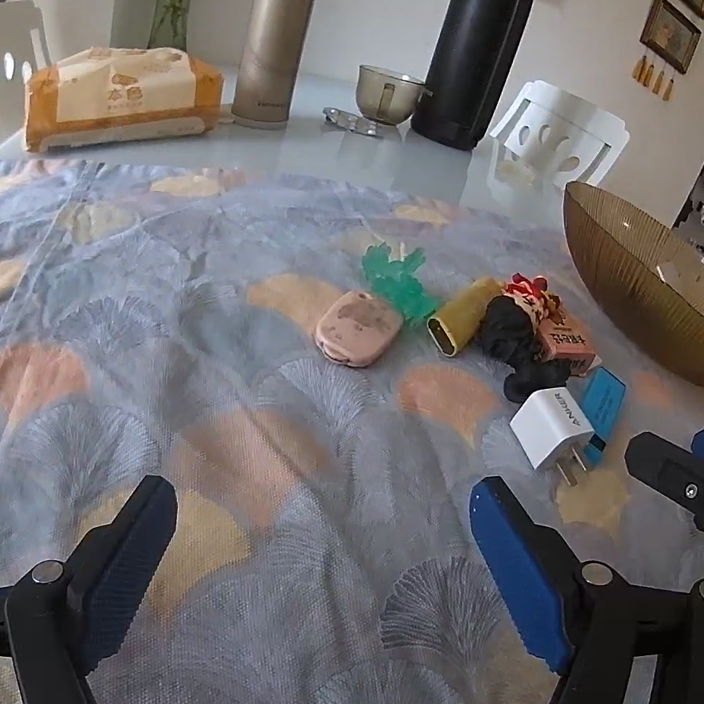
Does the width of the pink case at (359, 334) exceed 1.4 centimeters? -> yes
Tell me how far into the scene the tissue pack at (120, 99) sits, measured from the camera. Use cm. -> ~32.5 centimeters
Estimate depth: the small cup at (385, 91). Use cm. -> ~55.2 centimeters
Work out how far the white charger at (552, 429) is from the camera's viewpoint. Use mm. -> ~173 millimeters
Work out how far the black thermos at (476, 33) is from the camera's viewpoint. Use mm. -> ~470 millimeters
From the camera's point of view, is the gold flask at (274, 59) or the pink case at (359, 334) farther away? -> the gold flask
